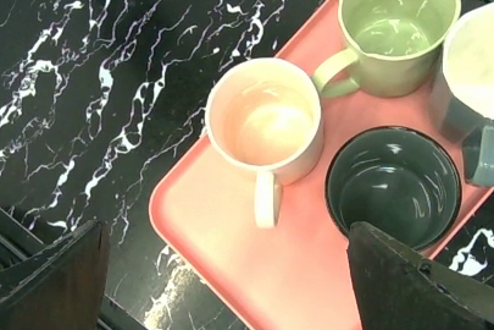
Suppose the image is cut in two down the middle and only the right piece is saved. Is the part of the pink tray at <326, 325> in the saved piece? Answer in JSON.
Answer:
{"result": "yes"}
If the green mug at <399, 20> switched sides relative to the gripper, would it end up on the camera's left? Answer in JSON.
Answer:
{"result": "yes"}
